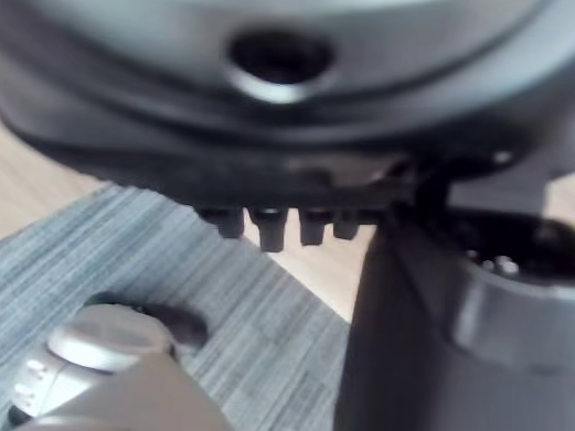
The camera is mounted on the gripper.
So how far away from us is the point at x=294, y=258 in this picture?
(A) 24.2 in
(B) 51.6 in
(C) 110.1 in
(D) 235.0 in
A
What's the 3D distance the point at x=515, y=364 to the point at x=160, y=376?
(A) 2.2 in
(B) 4.1 in
(C) 7.8 in
C
Which one is deeper in the image, the point at x=160, y=376 or the point at x=551, y=292?
(A) the point at x=160, y=376
(B) the point at x=551, y=292
A
At what distance from the camera does the point at x=492, y=126 appear?
(A) 1.8 in
(B) 1.2 in
A
Checking: how far is the point at x=264, y=105 from my camera right now?
(A) 3.8 in
(B) 2.6 in
(C) 1.8 in
(D) 5.6 in
C
